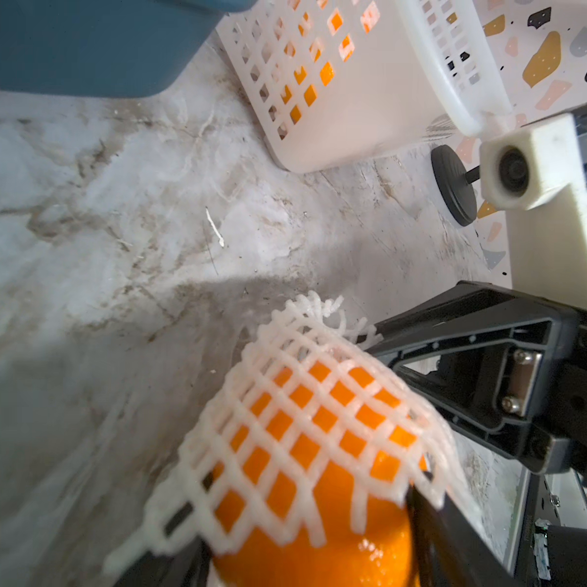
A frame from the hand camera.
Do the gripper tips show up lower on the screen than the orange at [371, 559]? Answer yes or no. No
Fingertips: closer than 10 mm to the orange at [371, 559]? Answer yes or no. No
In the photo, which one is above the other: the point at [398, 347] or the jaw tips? The point at [398, 347]
